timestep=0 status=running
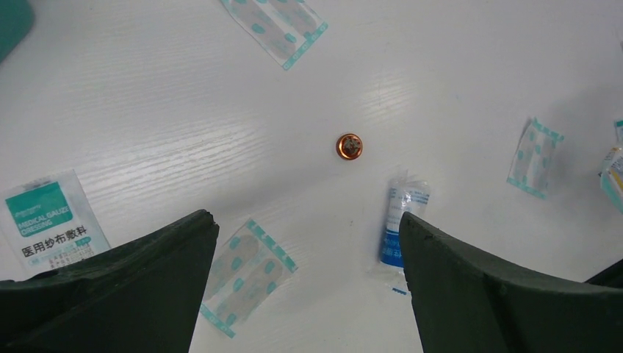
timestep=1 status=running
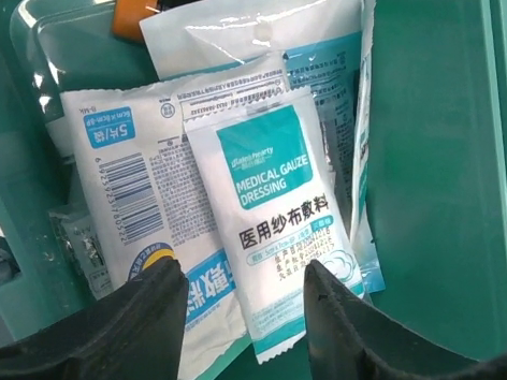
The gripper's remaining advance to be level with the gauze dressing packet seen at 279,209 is 1.4 inches.
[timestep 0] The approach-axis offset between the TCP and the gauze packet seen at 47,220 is 1.8 inches.
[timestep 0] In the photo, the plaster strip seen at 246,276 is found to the left of the gripper.
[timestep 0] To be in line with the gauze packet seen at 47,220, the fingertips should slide 8.0 inches left.
